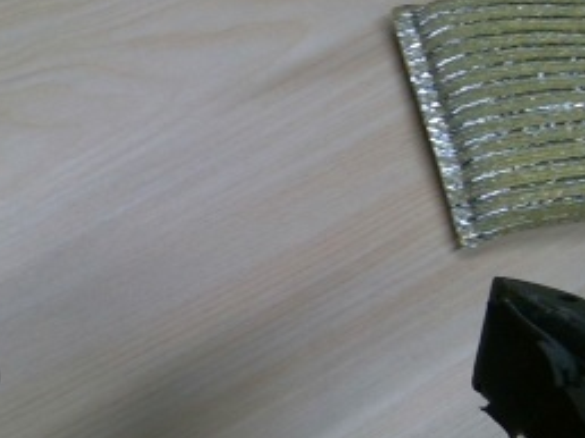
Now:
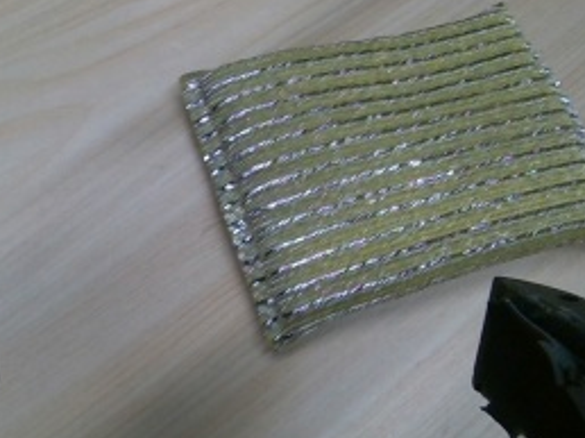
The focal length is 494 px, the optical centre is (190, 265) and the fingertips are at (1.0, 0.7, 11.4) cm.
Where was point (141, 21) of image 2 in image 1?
out of view
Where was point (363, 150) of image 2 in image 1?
[566, 85]
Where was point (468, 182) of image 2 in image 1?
out of view
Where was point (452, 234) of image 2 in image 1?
out of view
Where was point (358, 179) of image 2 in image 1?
[560, 108]
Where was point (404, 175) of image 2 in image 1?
out of view
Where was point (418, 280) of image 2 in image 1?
out of view
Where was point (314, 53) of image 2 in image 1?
out of view
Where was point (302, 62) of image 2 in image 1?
[513, 4]
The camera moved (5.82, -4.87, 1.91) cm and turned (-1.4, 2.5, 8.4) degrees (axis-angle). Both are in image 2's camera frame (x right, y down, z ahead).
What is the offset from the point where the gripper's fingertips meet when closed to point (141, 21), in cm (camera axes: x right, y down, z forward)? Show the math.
Match in image 1: out of view, so can't triangulate
Depth ≈ 18.0 cm
Right of the camera = (x − centre x) × depth ÷ focal length = (141 − 190) × 18.0 ÷ 494 = -1.8 cm
Down from the camera = (y − centre y) × depth ÷ focal length = (21 − 265) × 18.0 ÷ 494 = -8.9 cm
From the fingertips = (right, down, depth) − fingertips = (-1.8, -8.9, 18.0) − (1.0, 0.7, 11.4) = (-2.8, -9.6, 6.6) cm
Between the fingers? no
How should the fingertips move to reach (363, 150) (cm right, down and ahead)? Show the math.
Match in image 1: (566, 85)
Lens distortion: small
With the camera's turn undone = (566, 85) rotated by (1.4, -2.5, -8.4) degrees = (507, 26)
Shift in x = 507 − 363 = 144 px
Pixels from centre = 507 − 190 = 317 px
Depth = (focal length × move right − pixels from centre × move ahead) ÷ shift = (494 × 5.82 − 317 × 1.91) ÷ 144 = (2875.08 − 605.47) ÷ 144 = 2269.61 ÷ 144 = 15.8 cm
Right of the camera = (x − centre x) × depth ÷ focal length = (363 − 190) × 15.8 ÷ 494 = 5.5 cm
Down from the camera = (y − centre y) × depth ÷ focal length = (150 − 265) × 15.8 ÷ 494 = -3.7 cm
From the fingertips = (right, down, depth) − fingertips = (5.5, -3.7, 15.8) − (1.0, 0.7, 11.4) = (4.5, -4.4, 4.4) cm
Between the fingers? no
